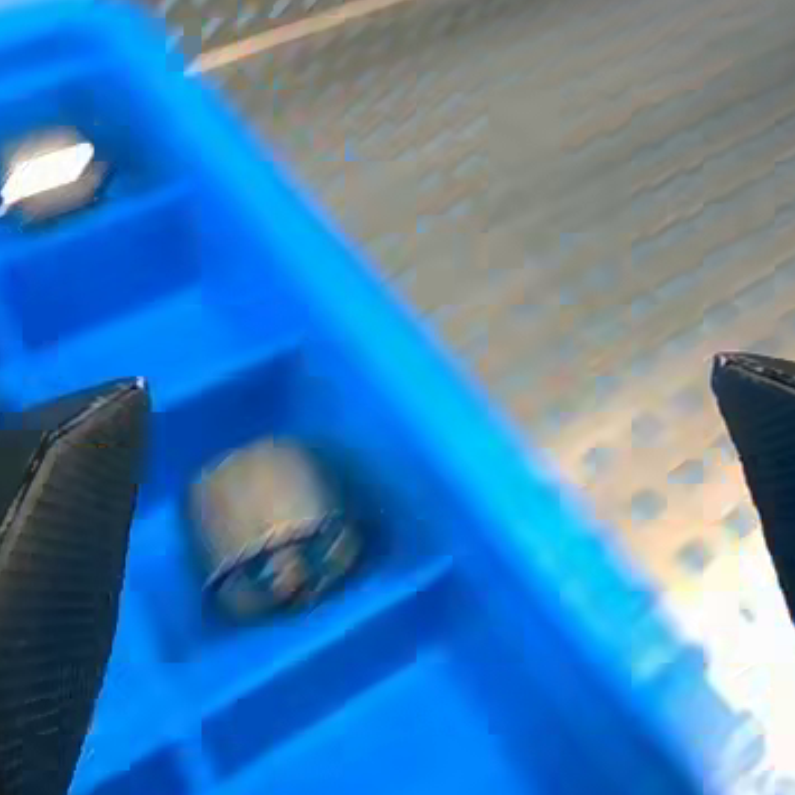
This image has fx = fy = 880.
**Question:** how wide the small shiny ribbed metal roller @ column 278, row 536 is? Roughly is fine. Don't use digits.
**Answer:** Three centimetres.

